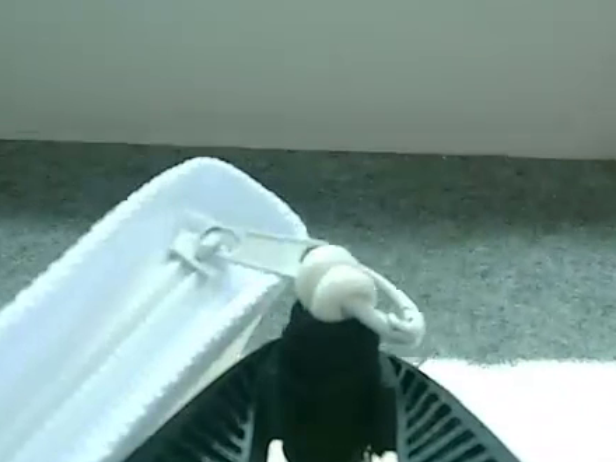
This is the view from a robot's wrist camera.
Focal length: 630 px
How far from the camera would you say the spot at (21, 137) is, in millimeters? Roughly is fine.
502 mm from the camera.

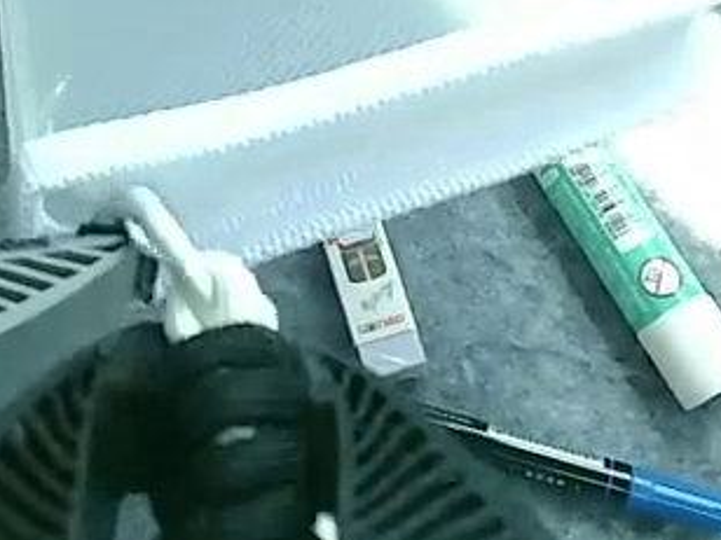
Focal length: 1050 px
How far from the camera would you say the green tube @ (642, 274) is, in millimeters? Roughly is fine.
262 mm from the camera.

